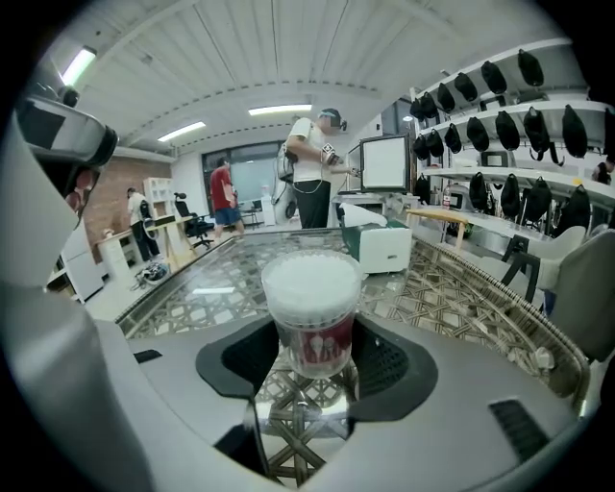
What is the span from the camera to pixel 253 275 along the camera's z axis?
25.7 centimetres

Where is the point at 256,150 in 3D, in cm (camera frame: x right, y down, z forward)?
(-169.3, -279.3, 369.4)

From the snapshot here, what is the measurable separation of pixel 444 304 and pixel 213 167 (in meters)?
5.370

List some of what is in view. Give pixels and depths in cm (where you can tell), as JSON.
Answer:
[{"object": "glass-topped lattice table", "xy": [452, 288]}, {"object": "box", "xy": [384, 245], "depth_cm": 20.6}, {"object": "cotton swab container", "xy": [313, 310]}]

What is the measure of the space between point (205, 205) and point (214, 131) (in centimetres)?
220.8

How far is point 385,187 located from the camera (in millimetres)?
1004

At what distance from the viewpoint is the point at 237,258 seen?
324 millimetres

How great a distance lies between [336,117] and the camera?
1.032m

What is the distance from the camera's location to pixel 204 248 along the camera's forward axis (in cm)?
241.1

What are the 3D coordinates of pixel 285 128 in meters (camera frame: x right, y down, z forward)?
(-0.782, -3.311, 3.443)

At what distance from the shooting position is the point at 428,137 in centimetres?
92.7

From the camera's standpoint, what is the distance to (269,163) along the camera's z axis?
3.885 m

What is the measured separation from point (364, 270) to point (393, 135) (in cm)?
118.6

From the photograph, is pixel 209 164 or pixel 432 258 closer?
pixel 432 258

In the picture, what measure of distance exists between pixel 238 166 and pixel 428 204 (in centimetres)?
466.4

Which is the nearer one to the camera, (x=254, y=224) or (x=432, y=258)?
(x=432, y=258)

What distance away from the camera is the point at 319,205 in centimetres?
109.1

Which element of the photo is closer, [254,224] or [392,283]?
[392,283]
